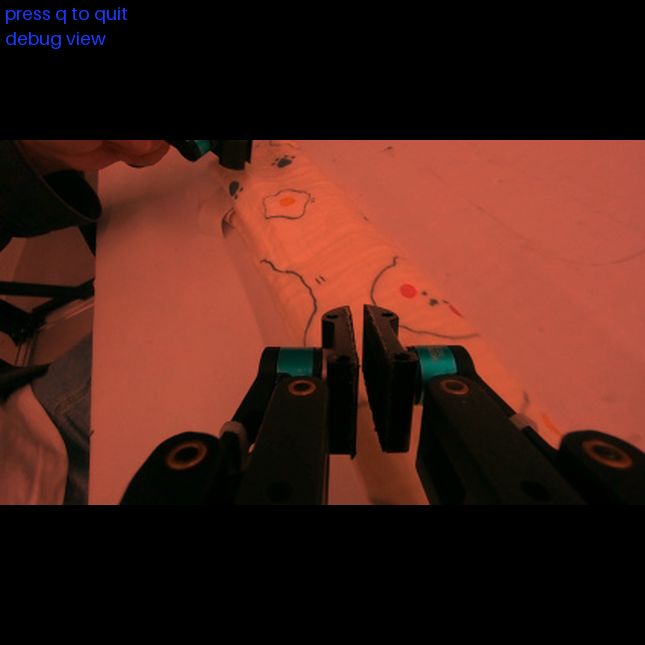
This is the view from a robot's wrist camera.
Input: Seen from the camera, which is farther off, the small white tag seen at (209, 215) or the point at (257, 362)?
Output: The small white tag seen at (209, 215).
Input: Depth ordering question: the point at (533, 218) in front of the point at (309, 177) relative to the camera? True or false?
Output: True.
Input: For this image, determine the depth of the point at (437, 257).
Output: ~181 millimetres.
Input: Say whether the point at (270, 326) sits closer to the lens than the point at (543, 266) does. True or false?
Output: False.
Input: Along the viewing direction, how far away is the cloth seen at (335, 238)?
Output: ~184 millimetres.
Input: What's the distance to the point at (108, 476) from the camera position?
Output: ~172 millimetres.
